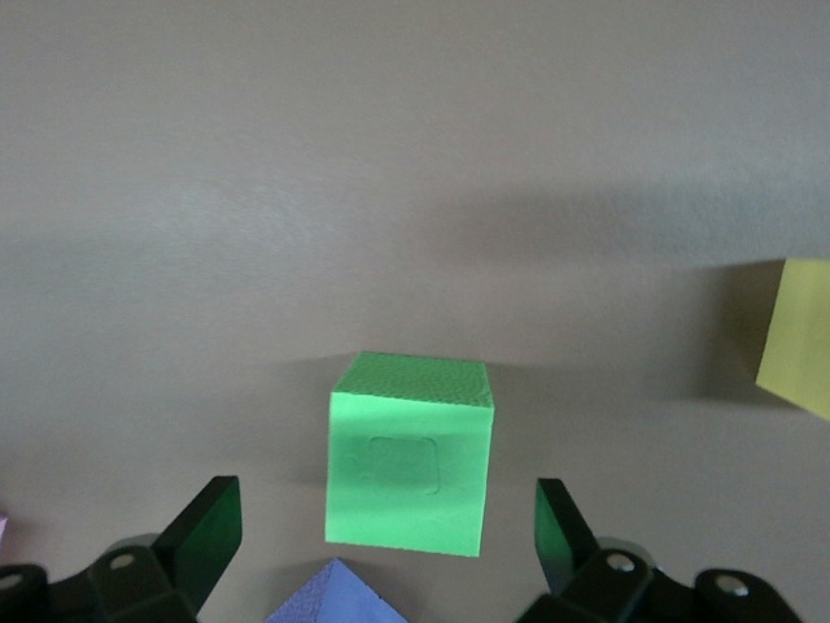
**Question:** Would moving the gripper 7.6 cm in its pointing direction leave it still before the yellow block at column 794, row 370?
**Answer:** No.

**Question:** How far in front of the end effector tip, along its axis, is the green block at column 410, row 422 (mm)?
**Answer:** 24 mm.

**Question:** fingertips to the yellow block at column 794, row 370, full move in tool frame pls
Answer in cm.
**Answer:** 17 cm right, 4 cm up, 5 cm forward.

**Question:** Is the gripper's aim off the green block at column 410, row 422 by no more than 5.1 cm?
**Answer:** Yes.

